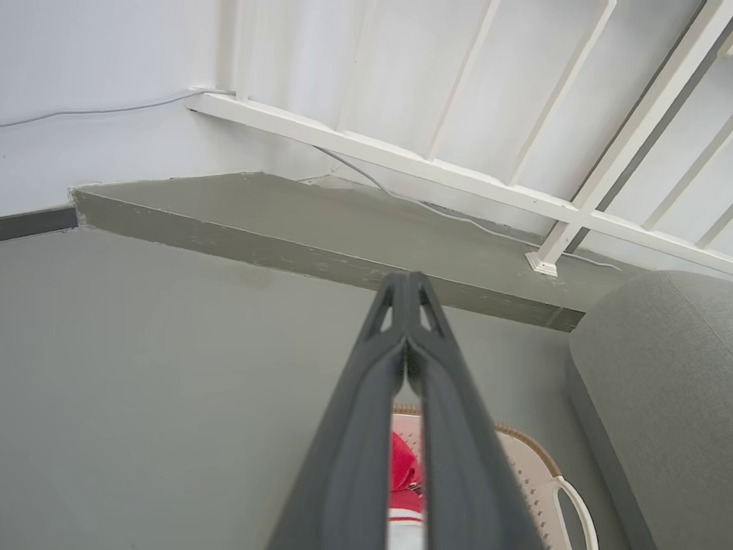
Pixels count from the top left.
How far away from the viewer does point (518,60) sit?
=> I'd estimate 85.8 cm.
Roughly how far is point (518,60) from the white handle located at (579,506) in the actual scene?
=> 91.6 cm
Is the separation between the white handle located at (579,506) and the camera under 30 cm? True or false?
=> False
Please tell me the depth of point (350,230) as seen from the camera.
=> It's roughly 82.8 cm from the lens.
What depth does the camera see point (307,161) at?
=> About 97.4 cm from the camera.
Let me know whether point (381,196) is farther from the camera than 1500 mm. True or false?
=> False
